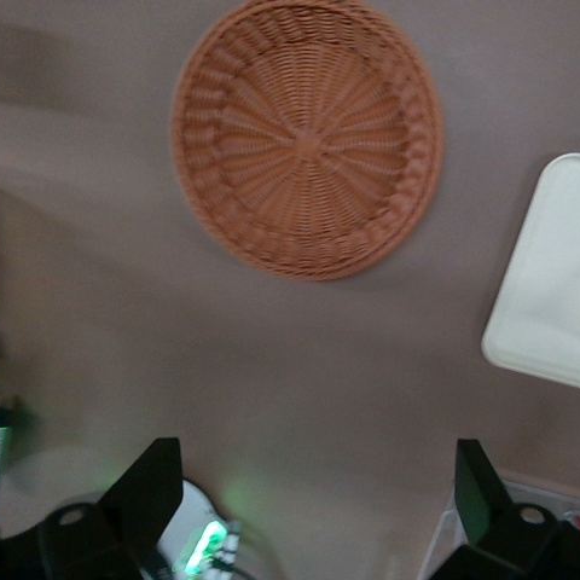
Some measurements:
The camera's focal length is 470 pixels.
From the tips of the fingers, how far forward along the approach axis is the basket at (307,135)? [cm]
40.0 cm

Please give the horizontal and the vertical move that line up the jaws with the basket. [cm]
left 4.2 cm, up 17.0 cm

